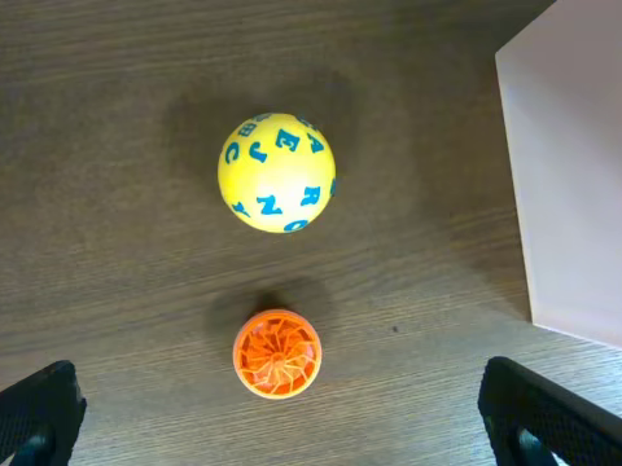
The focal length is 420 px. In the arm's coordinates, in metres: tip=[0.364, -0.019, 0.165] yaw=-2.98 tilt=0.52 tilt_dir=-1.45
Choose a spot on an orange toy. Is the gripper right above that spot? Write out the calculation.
Orange toy: pixel (276, 351)
Going straight down, the gripper lands at: (277, 307)
Gap right in the image ≈ -0.001 m
Gap up in the image ≈ -0.023 m
Image right, in the arm's axes = (cos(yaw), sin(yaw)) = (cos(-2.98), sin(-2.98)) = (-0.987, -0.161)
Image up, in the arm's axes = (-sin(yaw), cos(yaw)) = (0.161, -0.987)
Move = gap right * image right + gap up * image up = -0.001 * (-0.987, -0.161) + (-0.023) * (0.161, -0.987) = (-0.003, 0.023) m
Goal = tip + move = (0.364, -0.019) + (-0.003, 0.023) = (0.361, 0.004) m
Length of the move = sqrt((-0.003)^2 + 0.023^2) = 0.023 m
Lined up (within 0.02 m)? 0.023 >= 0.02, so no
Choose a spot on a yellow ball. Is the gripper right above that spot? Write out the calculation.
Yellow ball: pixel (276, 166)
Going straight down, the gripper lands at: (277, 307)
Gap right in the image ≈ -0.002 m
Gap up in the image ≈ 0.075 m
Image right, in the arm's axes = (cos(yaw), sin(yaw)) = (cos(-2.98), sin(-2.98)) = (-0.987, -0.161)
Image up, in the arm's axes = (-sin(yaw), cos(yaw)) = (0.161, -0.987)
Move = gap right * image right + gap up * image up = -0.002 * (-0.987, -0.161) + 0.075 * (0.161, -0.987) = (0.014, -0.074) m
Goal = tip + move = (0.364, -0.019) + (0.014, -0.074) = (0.378, -0.093) m
Length of the move = sqrt(0.014^2 + (-0.074)^2) = 0.075 m
Lined up (within 0.02 m)? 0.075 >= 0.02, so no
